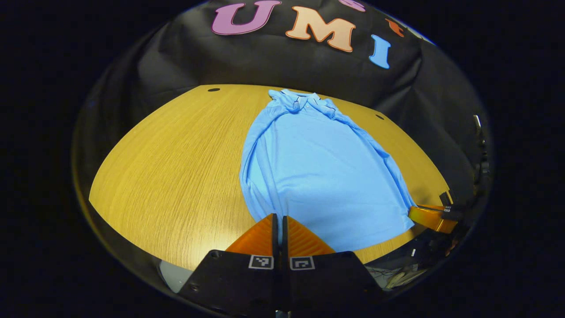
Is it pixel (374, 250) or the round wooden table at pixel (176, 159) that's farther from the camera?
The round wooden table at pixel (176, 159).
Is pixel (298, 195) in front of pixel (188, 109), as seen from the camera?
Yes.
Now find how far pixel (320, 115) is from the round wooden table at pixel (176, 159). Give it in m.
Approximately 0.365m.
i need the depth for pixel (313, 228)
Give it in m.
Approximately 0.142m.
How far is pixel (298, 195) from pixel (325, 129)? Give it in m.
Approximately 0.207m.
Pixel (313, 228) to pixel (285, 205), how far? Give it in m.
Approximately 0.046m.
